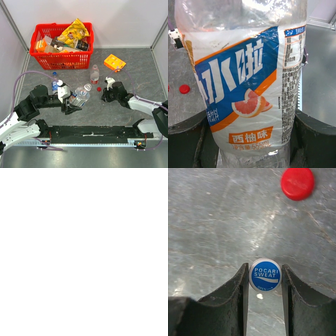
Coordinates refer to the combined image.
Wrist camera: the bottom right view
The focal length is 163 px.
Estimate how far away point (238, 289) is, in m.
0.091
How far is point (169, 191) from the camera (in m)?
0.212
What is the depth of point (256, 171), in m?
0.173
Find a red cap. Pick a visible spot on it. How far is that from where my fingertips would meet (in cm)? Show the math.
Where the fingertips would meet: pixel (265, 268), depth ~ 14.9 cm
Red cap: pixel (297, 181), depth ~ 14.9 cm
Forward = object depth - fingertip depth = 14.9 - 14.9 = 0.0 cm
Right of the fingertips ~ 2.9 cm
Down from the fingertips ~ -7.9 cm
Distance = sqrt(forward**2 + right**2 + down**2) = sqrt(0.0**2 + 2.9**2 + (-7.9)**2) = 8.4 cm
